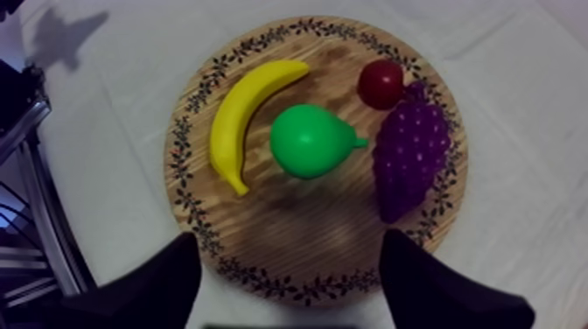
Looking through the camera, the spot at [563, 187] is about 304 millimetres away.
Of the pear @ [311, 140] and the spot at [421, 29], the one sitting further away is the spot at [421, 29].
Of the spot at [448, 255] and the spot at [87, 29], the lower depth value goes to the spot at [448, 255].
